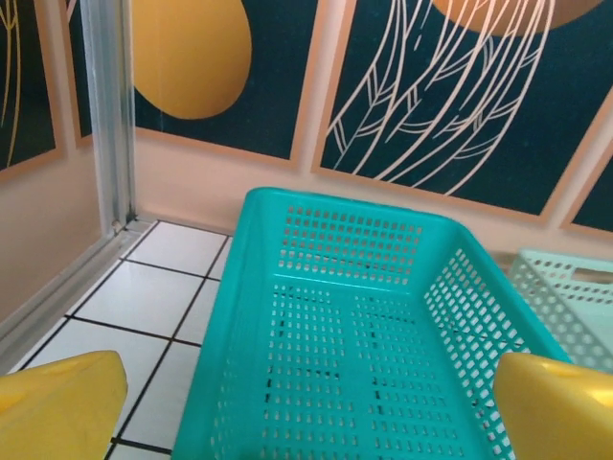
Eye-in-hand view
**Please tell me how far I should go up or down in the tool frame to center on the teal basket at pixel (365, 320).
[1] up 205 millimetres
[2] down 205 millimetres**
[2] down 205 millimetres

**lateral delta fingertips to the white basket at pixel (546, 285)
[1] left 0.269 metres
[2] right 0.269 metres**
[2] right 0.269 metres

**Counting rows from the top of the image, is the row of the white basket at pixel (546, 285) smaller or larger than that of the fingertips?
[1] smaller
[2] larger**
[1] smaller

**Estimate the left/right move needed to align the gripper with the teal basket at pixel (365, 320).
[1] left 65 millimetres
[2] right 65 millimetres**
[2] right 65 millimetres

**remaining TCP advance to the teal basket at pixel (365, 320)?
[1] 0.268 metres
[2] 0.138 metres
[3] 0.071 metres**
[1] 0.268 metres

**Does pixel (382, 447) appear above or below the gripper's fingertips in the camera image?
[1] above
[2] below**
[2] below

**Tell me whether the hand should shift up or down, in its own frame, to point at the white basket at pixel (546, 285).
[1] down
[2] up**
[1] down

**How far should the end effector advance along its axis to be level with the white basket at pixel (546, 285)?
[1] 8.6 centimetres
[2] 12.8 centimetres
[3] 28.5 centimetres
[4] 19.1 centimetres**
[3] 28.5 centimetres

